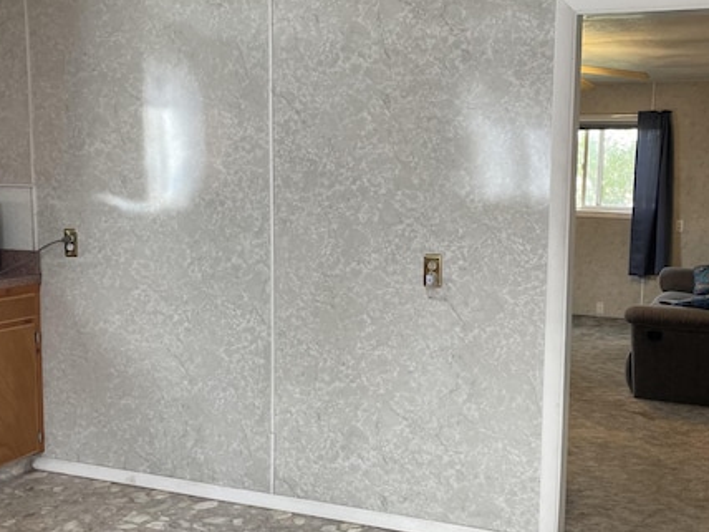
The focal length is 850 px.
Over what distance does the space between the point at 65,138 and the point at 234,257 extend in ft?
3.22

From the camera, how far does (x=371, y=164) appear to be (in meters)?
3.23

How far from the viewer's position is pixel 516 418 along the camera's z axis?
122 inches

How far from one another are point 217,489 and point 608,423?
2.35m

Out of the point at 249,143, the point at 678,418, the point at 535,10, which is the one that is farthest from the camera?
the point at 678,418

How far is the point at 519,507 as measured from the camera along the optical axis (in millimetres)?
3122

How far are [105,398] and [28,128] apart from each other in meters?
1.26

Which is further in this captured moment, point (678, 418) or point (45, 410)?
point (678, 418)

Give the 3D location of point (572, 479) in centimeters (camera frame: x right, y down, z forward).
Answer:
(102, 100, 390)

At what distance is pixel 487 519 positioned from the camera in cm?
317

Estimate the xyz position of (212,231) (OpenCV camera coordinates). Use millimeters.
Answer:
(-586, -144, 3549)

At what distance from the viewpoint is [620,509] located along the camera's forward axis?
3.52m

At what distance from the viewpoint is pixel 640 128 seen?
787cm

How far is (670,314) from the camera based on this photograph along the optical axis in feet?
16.7

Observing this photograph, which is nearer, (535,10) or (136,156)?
(535,10)

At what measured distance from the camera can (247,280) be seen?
3.50 meters

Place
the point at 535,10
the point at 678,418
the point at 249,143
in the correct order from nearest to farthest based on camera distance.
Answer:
1. the point at 535,10
2. the point at 249,143
3. the point at 678,418

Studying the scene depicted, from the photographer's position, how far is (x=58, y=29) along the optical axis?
3762 mm

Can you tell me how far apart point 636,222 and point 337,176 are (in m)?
5.38

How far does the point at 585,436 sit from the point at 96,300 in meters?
2.63

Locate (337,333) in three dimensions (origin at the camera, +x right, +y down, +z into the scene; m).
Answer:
(-0.07, 0.27, 3.36)

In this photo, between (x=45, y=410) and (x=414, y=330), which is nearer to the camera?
(x=414, y=330)

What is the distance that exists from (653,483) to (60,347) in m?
2.81
